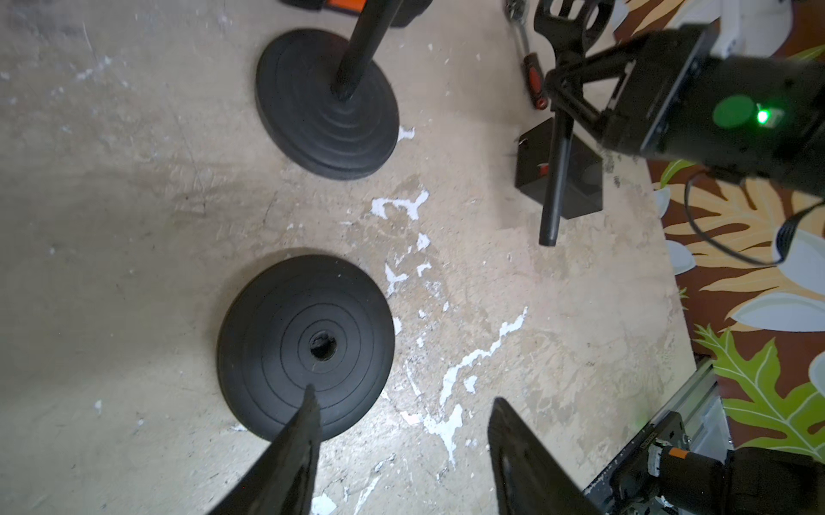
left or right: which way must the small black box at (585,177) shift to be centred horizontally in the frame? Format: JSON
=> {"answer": "left"}
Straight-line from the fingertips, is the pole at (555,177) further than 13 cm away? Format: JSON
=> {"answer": true}
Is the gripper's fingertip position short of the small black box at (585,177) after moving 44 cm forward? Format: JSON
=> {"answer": false}
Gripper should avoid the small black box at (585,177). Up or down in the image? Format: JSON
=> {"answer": "down"}
